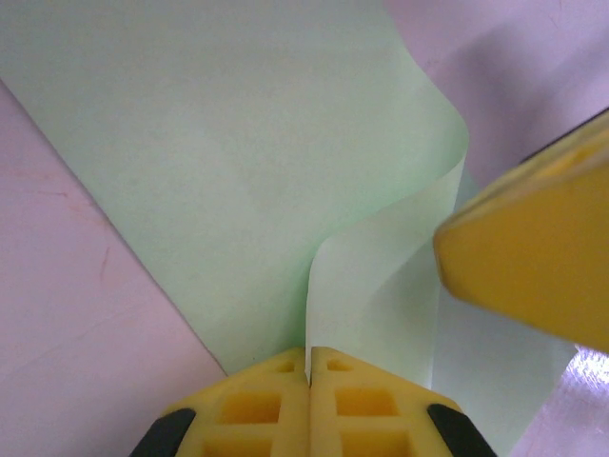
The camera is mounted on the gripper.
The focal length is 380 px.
**what depth is the surface at column 338, row 361 at
Roughly is fine. Use a full sentence.**
Along the camera's viewing axis, the surface at column 338, row 361 is 8 cm out.

**what depth is the surface at column 76, row 438 at
Roughly is fine. Use a full sentence.**
Along the camera's viewing axis, the surface at column 76, row 438 is 7 cm out.

**what depth is the surface at column 439, row 109 at
Roughly is fine. Use a full sentence.**
Along the camera's viewing axis, the surface at column 439, row 109 is 12 cm out.

**what depth is the surface at column 391, row 353 at
Roughly is fine. Use a full sentence.**
Along the camera's viewing axis, the surface at column 391, row 353 is 11 cm out.

**what depth is the surface at column 442, row 45 at
Roughly is fine. Use a full sentence.**
Along the camera's viewing axis, the surface at column 442, row 45 is 13 cm out.

**what depth is the surface at column 563, row 237 at
Roughly is fine. Use a full sentence.**
Along the camera's viewing axis, the surface at column 563, row 237 is 6 cm out.

**Depth estimate for the surface at column 33, row 348, please. Roughly is fine. Use a full sentence.**
From the lens, the surface at column 33, row 348 is about 7 cm away.

